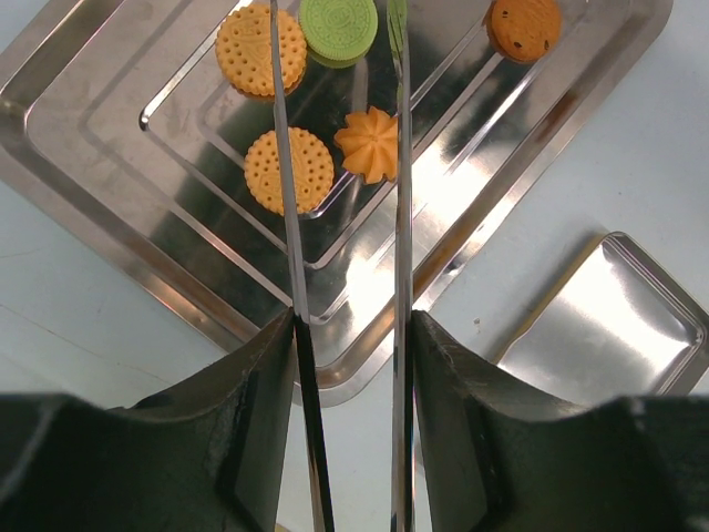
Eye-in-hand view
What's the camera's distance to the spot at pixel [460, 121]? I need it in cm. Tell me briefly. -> Seen from the camera, the spot at pixel [460, 121] lies at a depth of 26.0 centimetres.
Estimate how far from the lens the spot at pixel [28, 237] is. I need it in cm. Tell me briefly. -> Relative to the camera, the spot at pixel [28, 237] sits at a depth of 23.4 centimetres.
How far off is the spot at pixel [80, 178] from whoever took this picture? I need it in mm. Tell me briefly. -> The spot at pixel [80, 178] sits 235 millimetres from the camera.
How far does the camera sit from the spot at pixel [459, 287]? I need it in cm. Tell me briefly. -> From the lens, the spot at pixel [459, 287] is about 26.9 centimetres away.
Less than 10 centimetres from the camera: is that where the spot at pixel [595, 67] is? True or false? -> False.
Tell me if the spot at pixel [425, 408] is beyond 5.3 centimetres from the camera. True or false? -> True.
